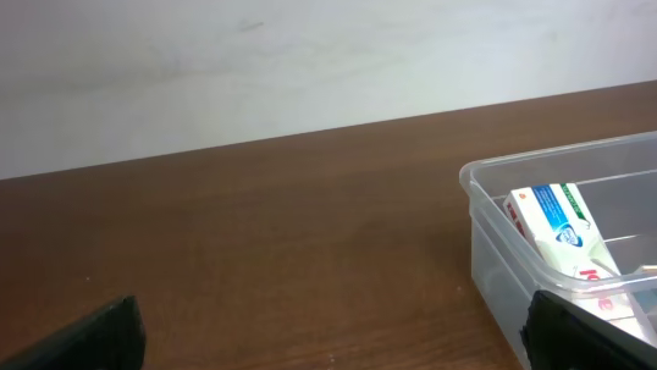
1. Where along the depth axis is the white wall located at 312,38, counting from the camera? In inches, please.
21.5
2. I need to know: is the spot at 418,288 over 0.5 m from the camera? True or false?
false
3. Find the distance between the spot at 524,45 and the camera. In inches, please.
23.0
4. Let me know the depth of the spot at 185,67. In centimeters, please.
55.0
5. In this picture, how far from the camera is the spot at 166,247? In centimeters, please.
41.5
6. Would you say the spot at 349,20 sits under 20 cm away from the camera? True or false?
false
